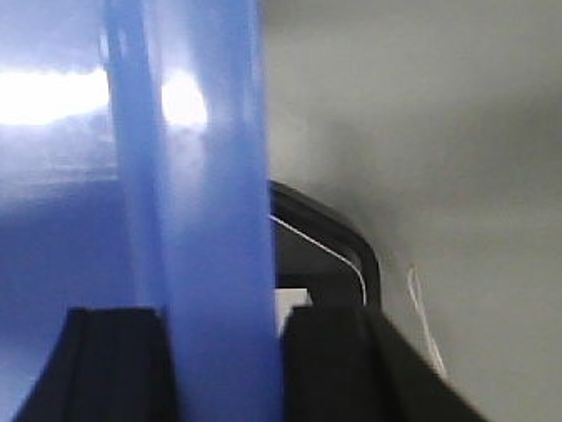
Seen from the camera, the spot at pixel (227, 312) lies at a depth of 10.3 cm.
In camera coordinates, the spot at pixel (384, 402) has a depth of 9.2 cm.
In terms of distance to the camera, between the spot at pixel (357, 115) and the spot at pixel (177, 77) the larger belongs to the spot at pixel (357, 115).
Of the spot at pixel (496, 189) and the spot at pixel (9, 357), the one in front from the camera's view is the spot at pixel (9, 357).
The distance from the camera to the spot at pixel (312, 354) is 10.0 cm.
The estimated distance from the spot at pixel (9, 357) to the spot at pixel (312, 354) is 7.7 cm.
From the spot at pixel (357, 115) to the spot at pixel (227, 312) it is 94.7 cm.
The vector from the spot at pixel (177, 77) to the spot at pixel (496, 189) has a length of 91.8 cm.
